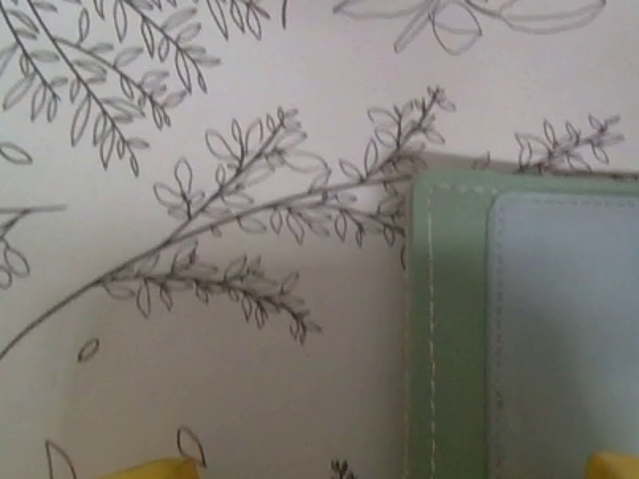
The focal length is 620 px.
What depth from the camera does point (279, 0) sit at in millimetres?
110

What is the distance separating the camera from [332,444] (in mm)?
99

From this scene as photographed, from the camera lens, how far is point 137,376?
100 millimetres

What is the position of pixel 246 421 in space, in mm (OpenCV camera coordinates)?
(-11, 29, 99)

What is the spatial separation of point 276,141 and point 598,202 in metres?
0.06

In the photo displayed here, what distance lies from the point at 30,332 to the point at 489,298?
0.238ft

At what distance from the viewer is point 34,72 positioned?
107mm

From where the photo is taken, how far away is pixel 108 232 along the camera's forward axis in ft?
0.34

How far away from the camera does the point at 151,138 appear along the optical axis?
0.347ft

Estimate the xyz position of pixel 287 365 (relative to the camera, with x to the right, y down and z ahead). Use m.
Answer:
(-0.005, 0.020, 0.101)

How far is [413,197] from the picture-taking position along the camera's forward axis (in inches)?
4.05

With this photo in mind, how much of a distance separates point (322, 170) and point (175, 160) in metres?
0.02

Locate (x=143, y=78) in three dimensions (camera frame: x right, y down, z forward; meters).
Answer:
(-0.029, -0.027, 0.107)

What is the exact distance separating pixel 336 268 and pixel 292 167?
19mm

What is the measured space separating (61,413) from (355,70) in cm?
7.4

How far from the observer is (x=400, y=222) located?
0.10m

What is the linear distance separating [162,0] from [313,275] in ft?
0.18

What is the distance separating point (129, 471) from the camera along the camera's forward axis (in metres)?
0.09
